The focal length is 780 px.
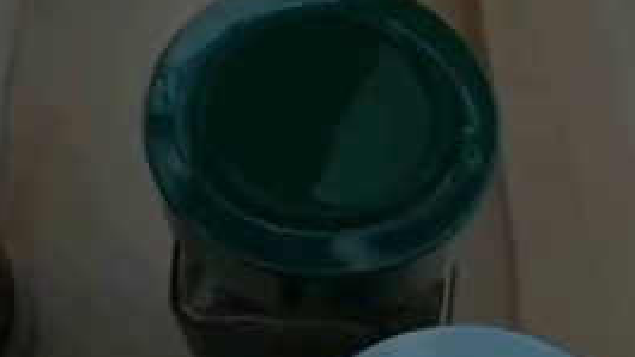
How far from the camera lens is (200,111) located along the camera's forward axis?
0.10 m

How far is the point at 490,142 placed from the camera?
0.320ft

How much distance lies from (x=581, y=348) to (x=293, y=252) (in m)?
0.13

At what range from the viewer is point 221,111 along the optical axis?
0.323ft

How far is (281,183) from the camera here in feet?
0.31

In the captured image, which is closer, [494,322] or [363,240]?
[363,240]

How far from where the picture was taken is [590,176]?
0.721 ft

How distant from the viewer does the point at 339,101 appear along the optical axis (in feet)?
0.33

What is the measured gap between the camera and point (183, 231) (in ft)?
0.31

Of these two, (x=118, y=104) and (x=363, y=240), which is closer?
(x=363, y=240)

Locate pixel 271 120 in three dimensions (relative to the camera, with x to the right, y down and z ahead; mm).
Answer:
(-5, -7, 98)

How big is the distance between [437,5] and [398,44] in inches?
5.93

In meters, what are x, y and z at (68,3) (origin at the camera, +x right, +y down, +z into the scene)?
(-0.072, -0.051, 0.243)

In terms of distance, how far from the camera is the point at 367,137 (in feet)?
0.32

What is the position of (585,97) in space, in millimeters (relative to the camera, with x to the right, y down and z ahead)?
(81, -25, 233)

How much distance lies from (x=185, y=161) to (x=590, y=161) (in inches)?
6.24

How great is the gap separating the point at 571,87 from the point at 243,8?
0.509ft

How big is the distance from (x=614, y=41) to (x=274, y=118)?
179 millimetres

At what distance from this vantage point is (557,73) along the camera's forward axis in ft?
0.78

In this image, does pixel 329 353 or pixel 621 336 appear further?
pixel 621 336

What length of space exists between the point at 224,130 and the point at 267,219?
0.01 m

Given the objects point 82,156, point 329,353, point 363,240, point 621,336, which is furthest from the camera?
point 82,156

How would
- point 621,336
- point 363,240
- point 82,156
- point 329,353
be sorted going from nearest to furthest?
point 363,240, point 329,353, point 621,336, point 82,156
